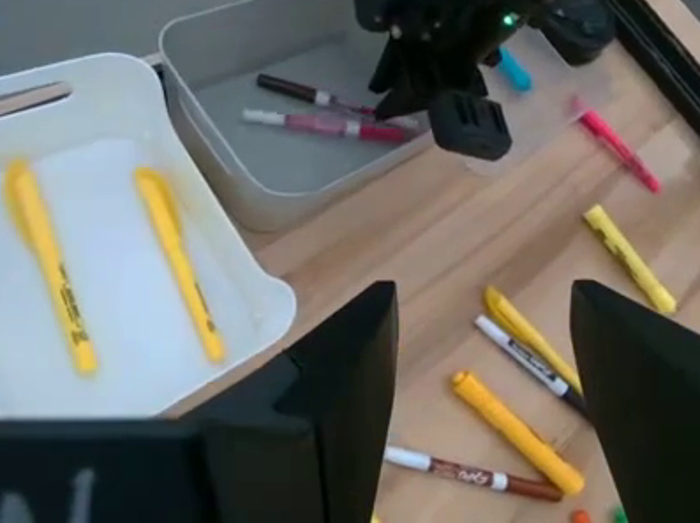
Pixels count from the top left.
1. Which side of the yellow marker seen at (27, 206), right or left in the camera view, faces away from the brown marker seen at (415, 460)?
left
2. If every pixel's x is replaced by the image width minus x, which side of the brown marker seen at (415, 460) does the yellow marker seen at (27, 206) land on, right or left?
right
